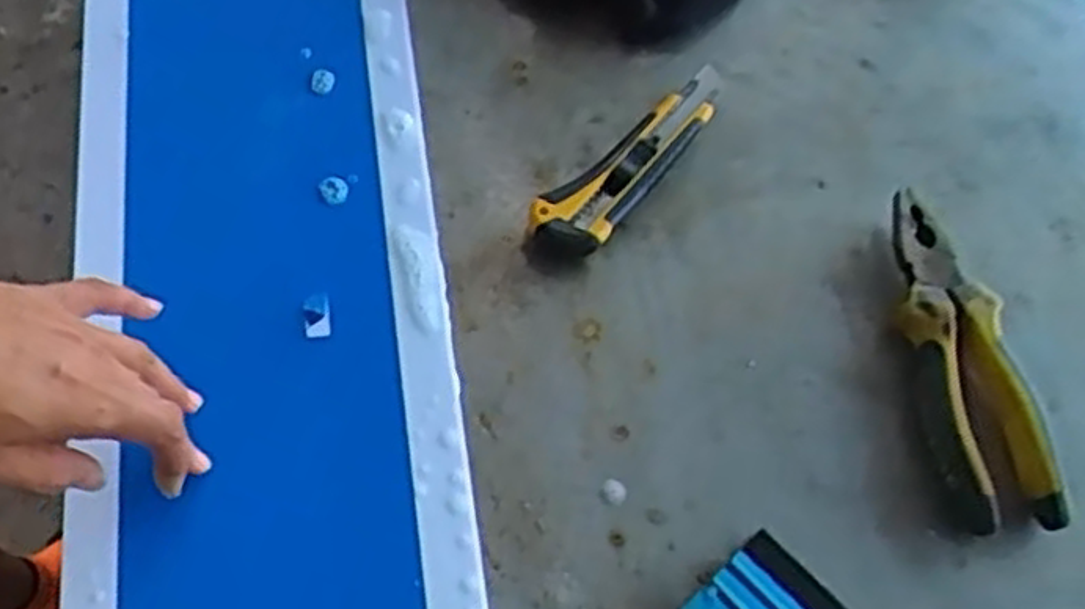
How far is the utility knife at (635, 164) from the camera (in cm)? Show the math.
Edge pixels: (528, 239), (719, 88)
Actual size across the line of sight ≈ 14.0 cm
Size in pixels = √((719 − 528)² + (239 − 88)²) = 243 px
Focal length ≈ 1080 px
Depth = focal length × actual size ÷ size in pixels = 1080 × 14.0 ÷ 243 = 62.2 cm
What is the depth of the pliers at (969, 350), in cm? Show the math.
Edge pixels: (891, 202), (1000, 527)
Actual size across the line of sight ≈ 17.9 cm
Size in pixels = √((1000 − 891)² + (527 − 202)²) = 343 px
Depth = focal length × actual size ÷ size in pixels = 1080 × 17.9 ÷ 343 = 56.4 cm
